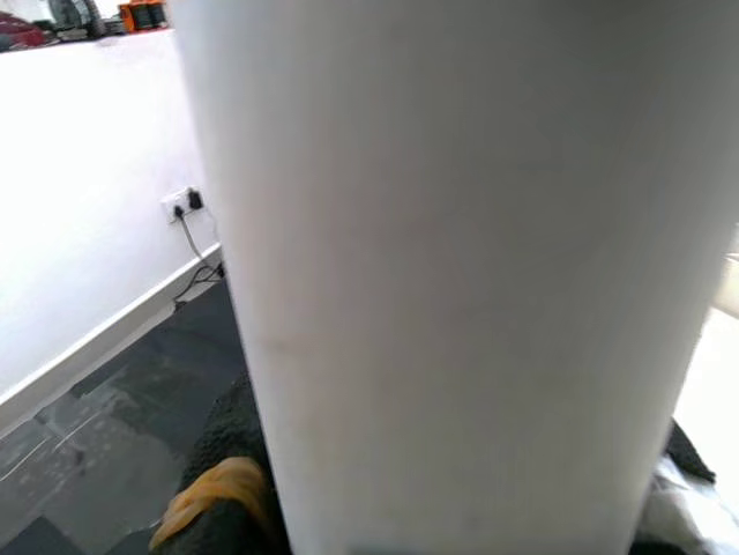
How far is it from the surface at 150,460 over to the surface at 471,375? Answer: approx. 23.5 centimetres
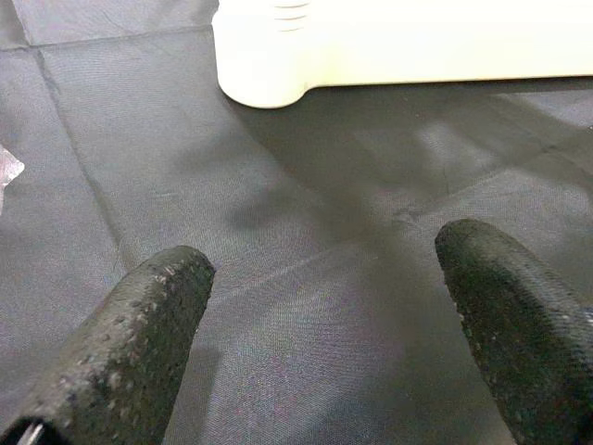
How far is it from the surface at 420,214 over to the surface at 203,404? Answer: approx. 14.1 centimetres
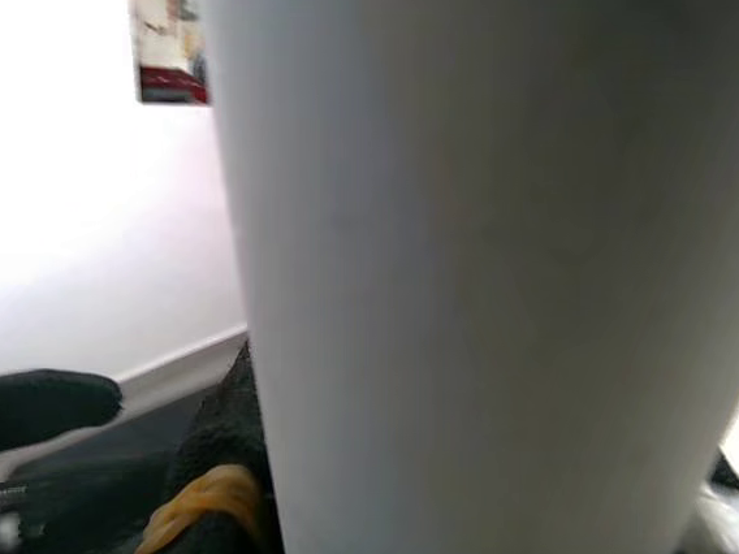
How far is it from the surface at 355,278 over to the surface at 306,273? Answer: approx. 0.6 centimetres
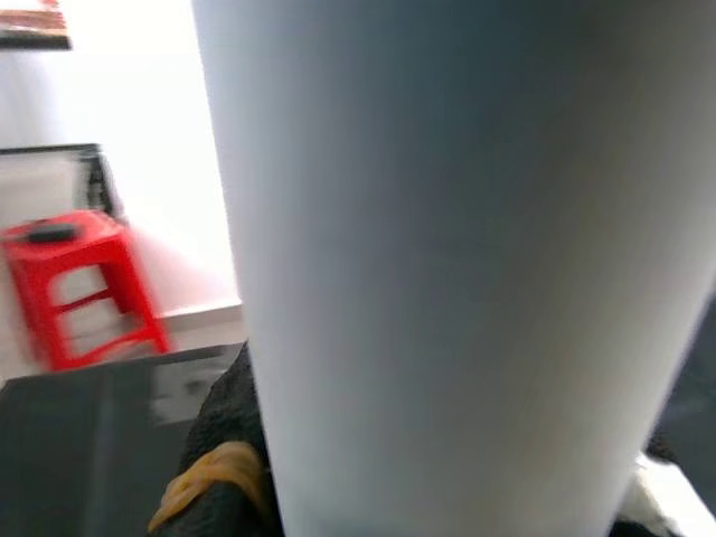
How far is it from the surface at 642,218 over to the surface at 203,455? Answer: approx. 6.0 centimetres
